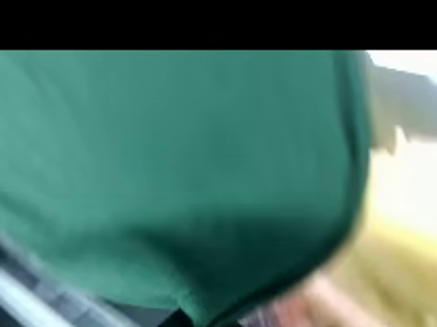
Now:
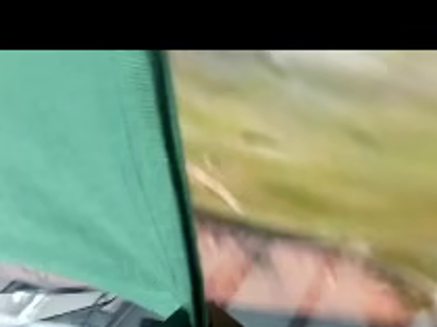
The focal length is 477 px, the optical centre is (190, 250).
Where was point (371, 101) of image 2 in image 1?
out of view
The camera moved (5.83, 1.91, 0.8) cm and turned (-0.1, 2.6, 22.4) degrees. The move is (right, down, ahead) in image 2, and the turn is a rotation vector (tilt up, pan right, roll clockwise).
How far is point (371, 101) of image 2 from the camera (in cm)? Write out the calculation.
In image 1: out of view, so can't triangulate
Estimated depth ≈ 14.3 cm
